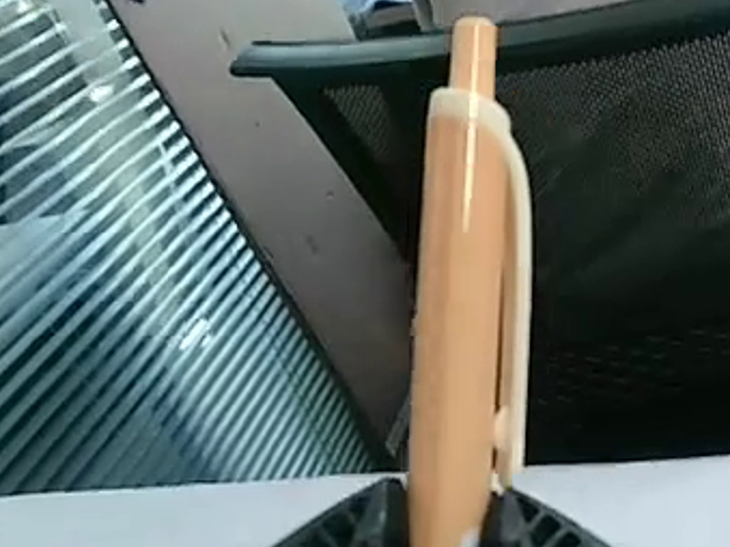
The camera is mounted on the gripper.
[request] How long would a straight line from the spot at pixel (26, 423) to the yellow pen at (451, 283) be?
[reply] That's roughly 0.860 meters.
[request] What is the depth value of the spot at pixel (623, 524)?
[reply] The depth is 0.445 meters.
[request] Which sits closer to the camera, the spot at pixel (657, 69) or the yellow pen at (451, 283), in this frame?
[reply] Pretty sure it's the yellow pen at (451, 283).
